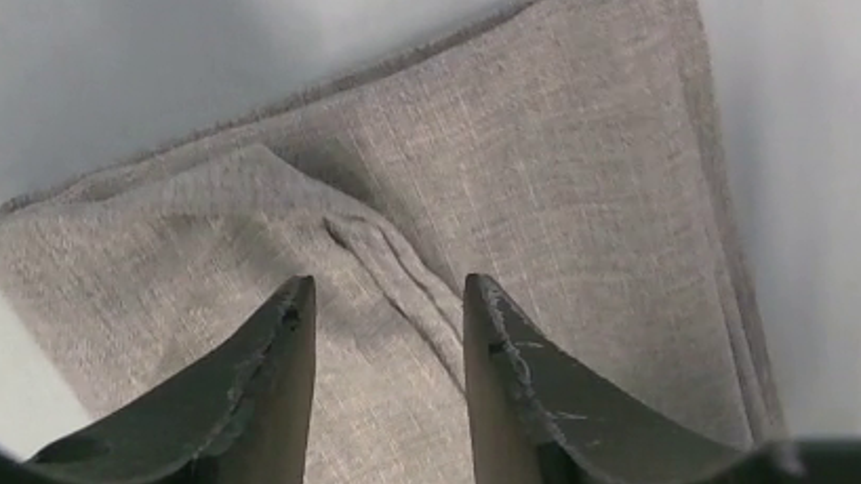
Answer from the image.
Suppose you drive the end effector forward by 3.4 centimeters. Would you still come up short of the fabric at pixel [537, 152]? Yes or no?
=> Yes
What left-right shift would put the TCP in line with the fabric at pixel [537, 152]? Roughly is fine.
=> Right: 4 centimeters
